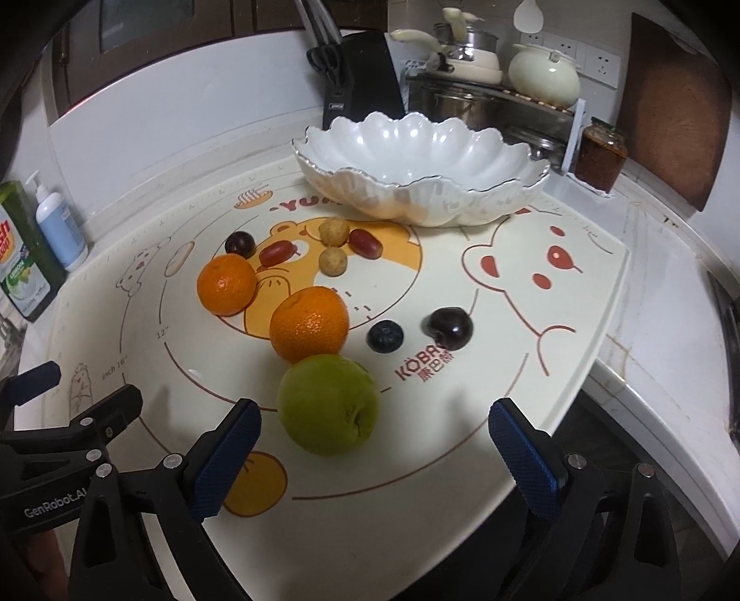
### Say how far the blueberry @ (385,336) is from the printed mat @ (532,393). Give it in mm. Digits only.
101

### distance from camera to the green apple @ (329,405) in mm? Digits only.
111

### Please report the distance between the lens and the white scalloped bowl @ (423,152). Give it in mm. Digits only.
364

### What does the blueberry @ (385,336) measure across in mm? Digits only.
22

